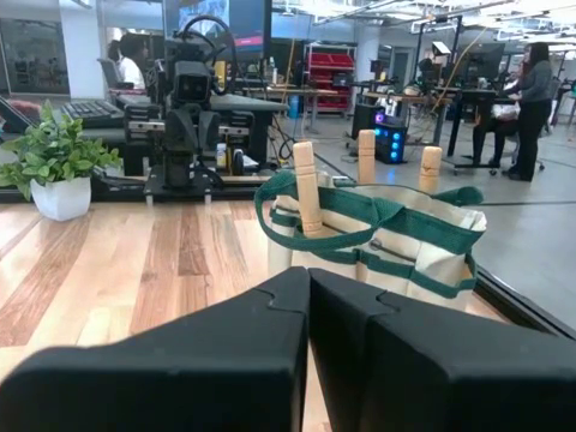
Input: Point to a white pot, then give the depth in feet. Don't guess: give 'none' if it isn't shown.
Output: (61, 198), 1.9 feet
Input: Can the camera see the standing person right now?
Output: Yes.
